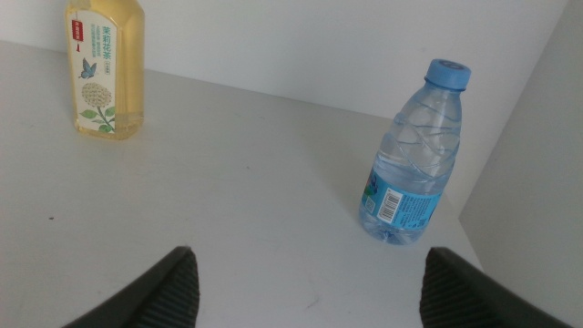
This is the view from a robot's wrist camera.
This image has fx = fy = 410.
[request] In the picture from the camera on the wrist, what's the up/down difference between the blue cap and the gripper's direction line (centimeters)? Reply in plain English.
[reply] Go 2.6 centimetres up.
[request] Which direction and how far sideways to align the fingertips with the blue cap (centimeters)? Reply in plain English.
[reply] Probably 11.2 centimetres to the right.
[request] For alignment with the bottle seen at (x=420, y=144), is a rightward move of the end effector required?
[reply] yes
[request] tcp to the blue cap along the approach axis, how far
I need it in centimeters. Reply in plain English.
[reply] 22.0 centimetres along the approach axis.
